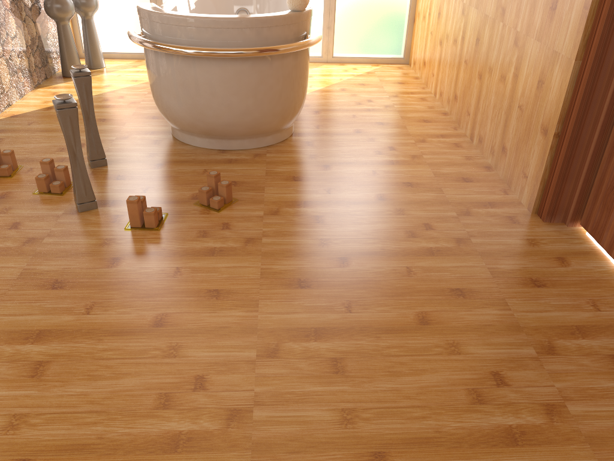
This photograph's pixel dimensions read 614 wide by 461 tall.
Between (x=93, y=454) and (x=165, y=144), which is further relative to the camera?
(x=165, y=144)

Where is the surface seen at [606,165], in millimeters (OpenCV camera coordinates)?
(1149, -250, 2039)

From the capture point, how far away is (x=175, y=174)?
2.56 m

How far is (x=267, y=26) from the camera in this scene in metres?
2.41

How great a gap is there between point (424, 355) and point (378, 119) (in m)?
2.04

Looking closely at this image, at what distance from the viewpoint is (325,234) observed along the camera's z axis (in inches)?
83.8

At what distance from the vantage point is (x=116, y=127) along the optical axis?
307 cm

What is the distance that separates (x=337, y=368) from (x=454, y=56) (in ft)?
8.24

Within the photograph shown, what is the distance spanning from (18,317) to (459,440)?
4.41 feet

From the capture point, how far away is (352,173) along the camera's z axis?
2.62 meters

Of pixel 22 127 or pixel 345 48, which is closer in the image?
pixel 22 127

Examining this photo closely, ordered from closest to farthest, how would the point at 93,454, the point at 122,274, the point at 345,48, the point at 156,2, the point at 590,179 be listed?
the point at 93,454
the point at 122,274
the point at 590,179
the point at 156,2
the point at 345,48

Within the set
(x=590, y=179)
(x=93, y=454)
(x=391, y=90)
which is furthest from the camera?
(x=391, y=90)

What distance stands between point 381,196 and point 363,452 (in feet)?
4.43

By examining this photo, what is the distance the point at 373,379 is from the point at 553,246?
1064 mm

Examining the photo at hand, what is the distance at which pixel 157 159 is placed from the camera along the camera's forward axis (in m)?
2.70

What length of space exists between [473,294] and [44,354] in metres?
1.36

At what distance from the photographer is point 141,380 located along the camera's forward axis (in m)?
1.45

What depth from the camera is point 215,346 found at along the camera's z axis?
5.17 feet

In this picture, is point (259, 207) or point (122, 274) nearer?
point (122, 274)

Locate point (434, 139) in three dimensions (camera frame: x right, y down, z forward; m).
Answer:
(0.73, -0.52, 3.05)

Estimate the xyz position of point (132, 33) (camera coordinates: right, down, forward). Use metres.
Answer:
(-0.84, -0.95, 2.56)

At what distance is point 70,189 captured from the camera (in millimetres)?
2396
